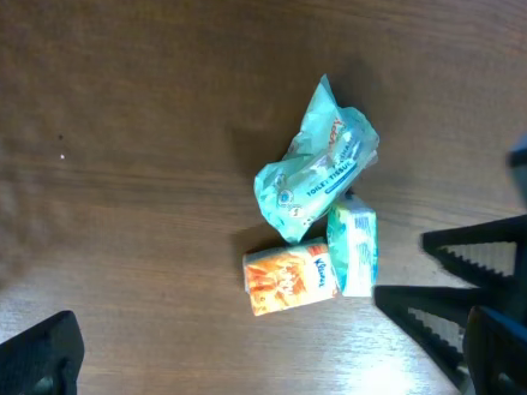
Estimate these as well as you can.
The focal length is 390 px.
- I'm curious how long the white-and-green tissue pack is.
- 85 millimetres
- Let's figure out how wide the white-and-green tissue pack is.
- 41 millimetres
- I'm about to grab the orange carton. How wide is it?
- 74 millimetres
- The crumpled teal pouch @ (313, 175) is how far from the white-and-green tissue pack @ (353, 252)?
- 68 millimetres
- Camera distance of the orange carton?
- 333 millimetres
